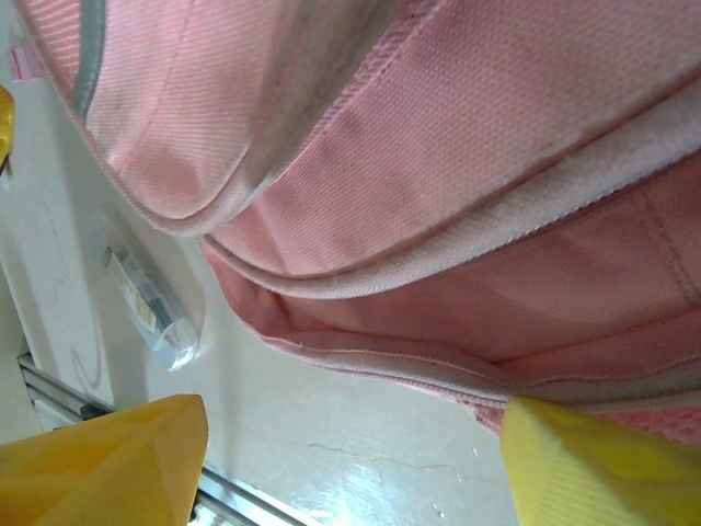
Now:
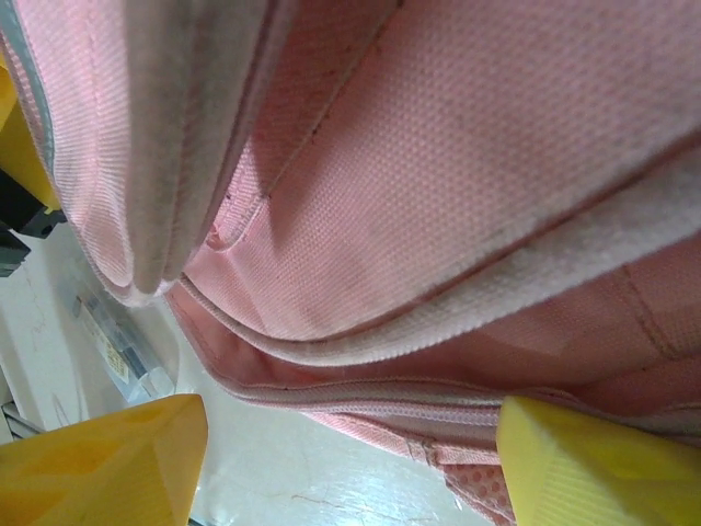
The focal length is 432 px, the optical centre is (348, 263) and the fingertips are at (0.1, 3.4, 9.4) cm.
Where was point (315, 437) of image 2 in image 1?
[337, 384]
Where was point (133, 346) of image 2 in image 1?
[160, 297]
